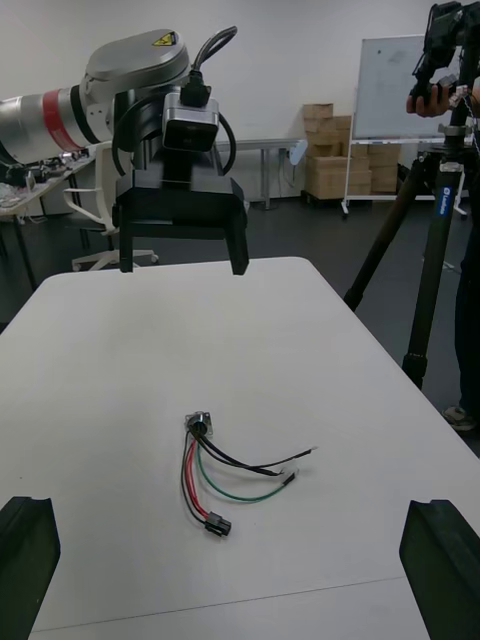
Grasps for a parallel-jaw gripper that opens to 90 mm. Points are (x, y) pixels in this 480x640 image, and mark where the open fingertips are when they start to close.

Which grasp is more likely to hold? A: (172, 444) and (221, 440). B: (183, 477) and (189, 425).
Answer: A

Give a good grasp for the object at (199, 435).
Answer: [[199, 463], [221, 448]]

